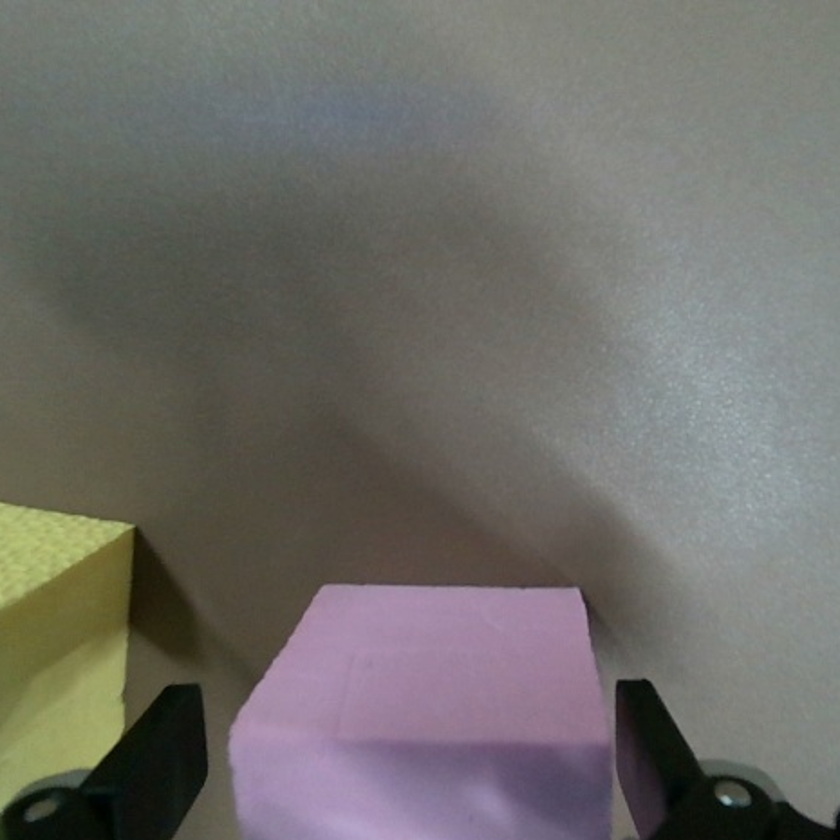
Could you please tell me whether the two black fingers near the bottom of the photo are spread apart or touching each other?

The two black fingers are spread apart.

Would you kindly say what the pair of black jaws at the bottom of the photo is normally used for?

They are normally used for gripping and holding objects.

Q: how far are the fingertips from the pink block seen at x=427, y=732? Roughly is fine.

57 mm

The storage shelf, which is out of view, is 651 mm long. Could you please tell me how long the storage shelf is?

651 mm

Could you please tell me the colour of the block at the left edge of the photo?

The block at the left edge is yellow.

